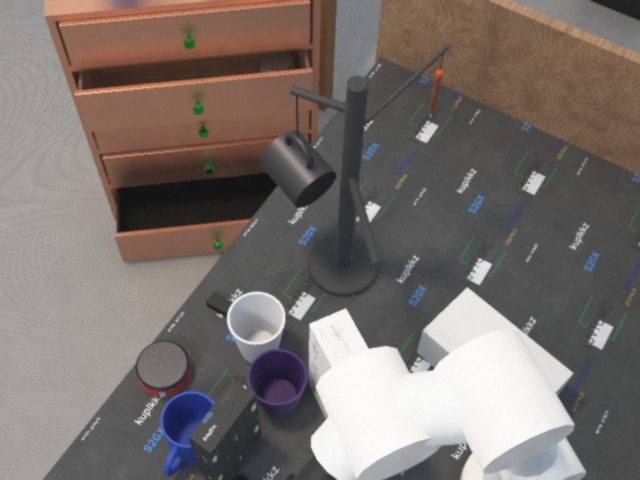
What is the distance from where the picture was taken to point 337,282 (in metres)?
1.44

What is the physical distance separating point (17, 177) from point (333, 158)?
1.40m

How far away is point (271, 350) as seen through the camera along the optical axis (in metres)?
1.30

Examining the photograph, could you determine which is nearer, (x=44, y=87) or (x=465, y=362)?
(x=465, y=362)

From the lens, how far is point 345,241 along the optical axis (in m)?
1.38

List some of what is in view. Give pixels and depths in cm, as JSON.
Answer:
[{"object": "can", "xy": [163, 368], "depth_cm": 133.3}, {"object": "box", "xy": [227, 432], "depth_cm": 113.8}, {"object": "block", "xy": [219, 303], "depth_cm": 141.5}, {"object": "mug", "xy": [297, 169], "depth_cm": 124.2}]

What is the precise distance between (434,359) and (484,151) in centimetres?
44.9

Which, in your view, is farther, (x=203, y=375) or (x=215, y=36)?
(x=215, y=36)

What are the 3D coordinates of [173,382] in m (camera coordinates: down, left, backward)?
(0.220, 0.227, -1.322)

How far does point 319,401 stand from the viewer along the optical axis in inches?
52.36

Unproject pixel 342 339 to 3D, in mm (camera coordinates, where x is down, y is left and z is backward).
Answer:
(135, -30, -1166)

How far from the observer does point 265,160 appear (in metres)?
1.27

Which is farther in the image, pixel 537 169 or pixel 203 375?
pixel 537 169

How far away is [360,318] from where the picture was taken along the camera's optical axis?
142.4 centimetres

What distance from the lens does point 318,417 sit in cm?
133.4

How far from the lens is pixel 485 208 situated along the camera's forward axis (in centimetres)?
154.3

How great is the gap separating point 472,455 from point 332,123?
0.68 metres

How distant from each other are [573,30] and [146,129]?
1.15m
